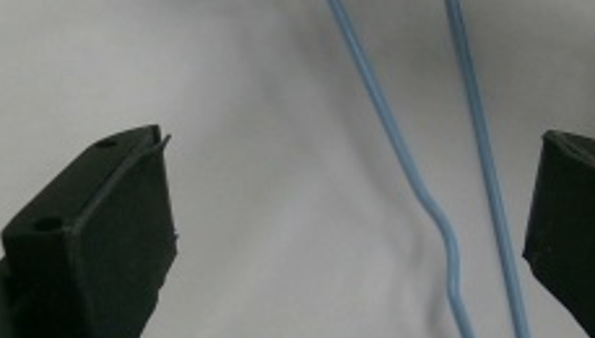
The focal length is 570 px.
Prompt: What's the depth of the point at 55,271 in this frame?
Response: Roughly 7.6 cm.

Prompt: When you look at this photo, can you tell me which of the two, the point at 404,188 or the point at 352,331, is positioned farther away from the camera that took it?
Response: The point at 404,188.

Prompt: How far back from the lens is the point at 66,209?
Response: Roughly 8.1 cm.

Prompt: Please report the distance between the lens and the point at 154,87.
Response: Roughly 21.5 cm.

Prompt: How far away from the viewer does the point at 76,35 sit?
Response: Roughly 21.7 cm.

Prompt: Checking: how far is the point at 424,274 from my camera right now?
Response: Roughly 20.7 cm.

